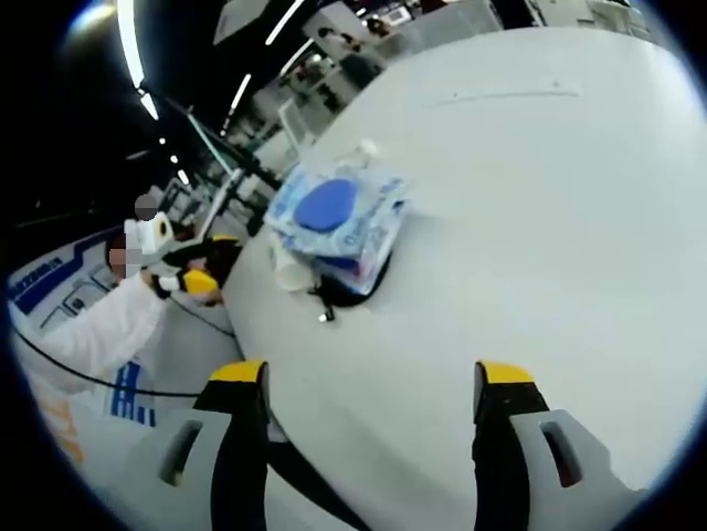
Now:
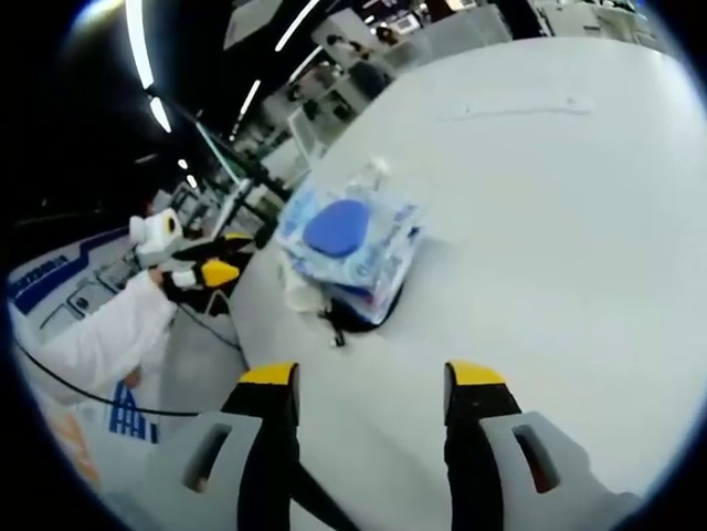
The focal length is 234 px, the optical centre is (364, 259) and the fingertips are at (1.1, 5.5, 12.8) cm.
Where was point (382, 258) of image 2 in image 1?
[367, 227]
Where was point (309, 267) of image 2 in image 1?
[299, 243]
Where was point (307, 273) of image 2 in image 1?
[297, 249]
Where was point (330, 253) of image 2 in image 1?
[319, 229]
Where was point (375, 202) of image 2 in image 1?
[362, 180]
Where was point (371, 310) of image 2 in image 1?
[359, 281]
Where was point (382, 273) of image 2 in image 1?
[368, 242]
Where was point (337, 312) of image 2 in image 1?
[326, 288]
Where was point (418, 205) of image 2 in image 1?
[403, 179]
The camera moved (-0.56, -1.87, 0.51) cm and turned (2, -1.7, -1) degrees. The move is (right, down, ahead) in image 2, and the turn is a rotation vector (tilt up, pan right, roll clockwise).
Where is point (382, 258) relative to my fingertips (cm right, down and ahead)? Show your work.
Same point in image 1: (367, 227)
Lens distortion: small
Without the rotation = (367, 227) rotated by (-2, 1.7, 1) degrees = (374, 235)
Disparity in y = 235 − 258 = -23 px
Pixels from centre = 235 − 259 = -24 px
Depth = (focal length × move down − pixels from centre × move ahead) ÷ disparity = (234 × (-1.87) − (-24) × 0.51) ÷ (-23) = (-437.58 − (-12.24)) ÷ (-23) = -425.34 ÷ (-23) = 18.5 cm
Right of the camera = (x − centre x) × depth ÷ focal length = (382 − 364) × 18.5 ÷ 234 = 1.4 cm
Down from the camera = (y − centre y) × depth ÷ focal length = (258 − 259) × 18.5 ÷ 234 = -0.1 cm
From the fingertips = (right, down, depth) − fingertips = (1.4, -0.1, 18.5) − (1.1, 5.5, 12.8) = (0.3, -5.6, 5.7) cm
If I closed now, would that point be between the fingertips? no
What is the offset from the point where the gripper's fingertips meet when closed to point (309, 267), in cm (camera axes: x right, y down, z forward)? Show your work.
Same point in image 1: (299, 243)
Lens distortion: small
Without the rotation = (299, 243) rotated by (-2, 1.7, 1) degrees = (307, 250)
Disparity in y = 250 − 267 = -17 px
Pixels from centre = 250 − 259 = -9 px
Depth = (focal length × move down − pixels from centre × move ahead) ÷ disparity = (234 × (-1.87) − (-9) × 0.51) ÷ (-17) = (-437.58 − (-4.59)) ÷ (-17) = -432.99 ÷ (-17) = 25.5 cm
Right of the camera = (x − centre x) × depth ÷ focal length = (309 − 364) × 25.5 ÷ 234 = -6.0 cm
Down from the camera = (y − centre y) × depth ÷ focal length = (267 − 259) × 25.5 ÷ 234 = 0.9 cm
From the fingertips = (right, down, depth) − fingertips = (-6.0, 0.9, 25.5) − (1.1, 5.5, 12.8) = (-7.1, -4.6, 12.7) cm
If I closed now, would that point be between the fingertips? no
